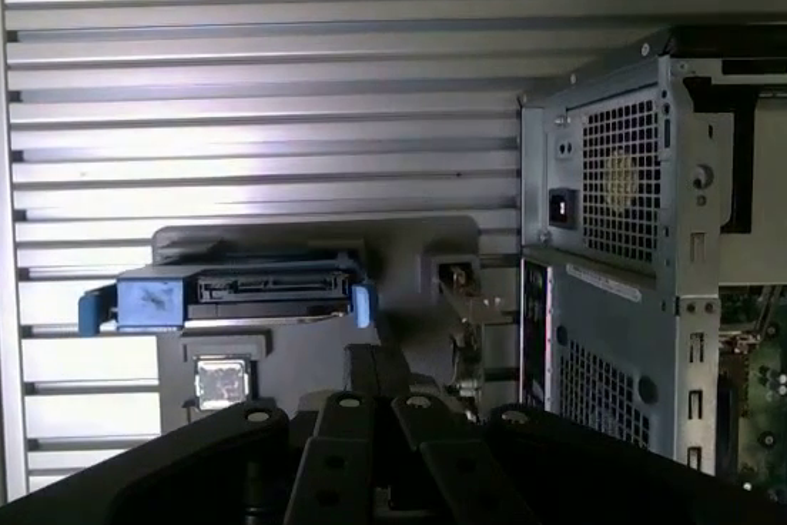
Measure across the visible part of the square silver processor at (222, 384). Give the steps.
Actual size ≈ 3.5 cm
Endpoints: (196, 384), (250, 384)
Size in the image = 250 − 196 = 54 px
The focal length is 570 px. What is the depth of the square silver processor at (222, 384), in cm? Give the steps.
Depth = focal length × actual size ÷ size in the image = 570 × 3.5 ÷ 54 = 36.9 cm
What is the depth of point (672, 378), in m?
0.214
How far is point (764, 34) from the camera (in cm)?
21.1
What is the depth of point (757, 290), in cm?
36.2
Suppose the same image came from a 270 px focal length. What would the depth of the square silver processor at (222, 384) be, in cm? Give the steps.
Depth = focal length × actual size ÷ size in the image = 270 × 3.5 ÷ 54 = 17.5 cm
